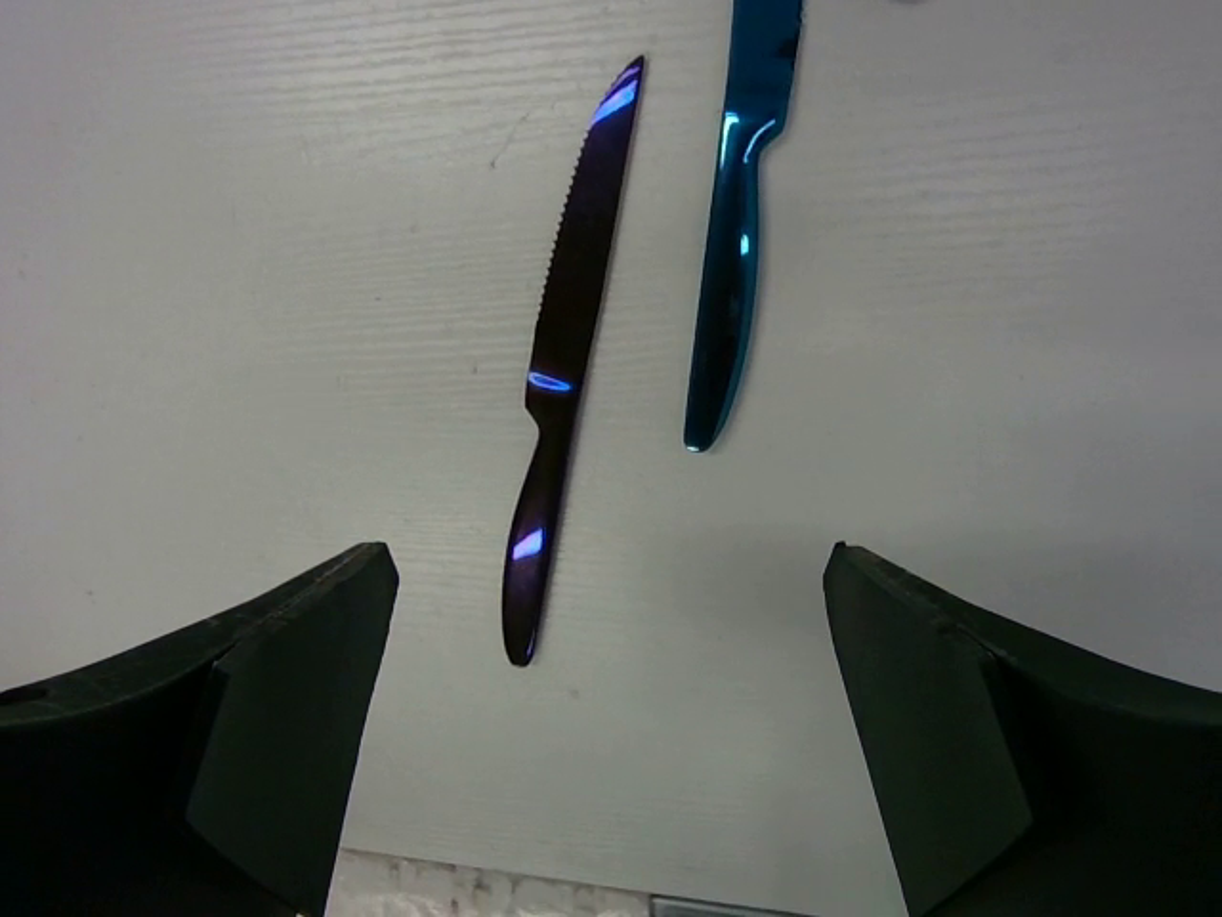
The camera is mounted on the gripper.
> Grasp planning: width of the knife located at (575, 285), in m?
approx. 0.019 m
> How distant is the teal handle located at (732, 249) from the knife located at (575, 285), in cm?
approx. 5.2 cm
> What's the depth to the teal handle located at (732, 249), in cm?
approx. 23.4 cm
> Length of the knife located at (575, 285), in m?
approx. 0.201 m
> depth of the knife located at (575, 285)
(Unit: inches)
approx. 9.8 in
